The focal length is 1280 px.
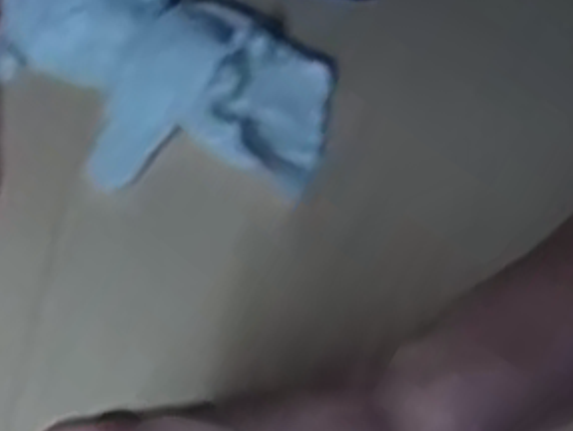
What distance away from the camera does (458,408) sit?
0.313 metres

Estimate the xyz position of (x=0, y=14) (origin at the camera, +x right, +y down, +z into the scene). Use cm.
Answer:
(-11.5, -8.1, 51.1)

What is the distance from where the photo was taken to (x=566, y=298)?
1.096ft

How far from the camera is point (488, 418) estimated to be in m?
0.315

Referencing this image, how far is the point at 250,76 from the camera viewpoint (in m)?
0.495

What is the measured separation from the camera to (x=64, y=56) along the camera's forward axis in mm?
508

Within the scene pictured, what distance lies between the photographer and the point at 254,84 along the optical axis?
19.47 inches

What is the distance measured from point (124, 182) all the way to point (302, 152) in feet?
0.221

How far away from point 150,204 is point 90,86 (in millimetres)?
63

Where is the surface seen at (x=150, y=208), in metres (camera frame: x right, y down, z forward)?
(-0.050, -0.003, 0.471)

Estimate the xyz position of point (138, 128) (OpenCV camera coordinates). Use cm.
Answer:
(-5.6, -3.3, 48.2)

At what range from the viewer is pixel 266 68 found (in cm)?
49.5

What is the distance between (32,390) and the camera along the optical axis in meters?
0.443

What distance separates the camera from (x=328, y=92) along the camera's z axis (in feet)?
1.598

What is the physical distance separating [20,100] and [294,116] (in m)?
0.109

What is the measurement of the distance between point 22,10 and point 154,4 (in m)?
0.054
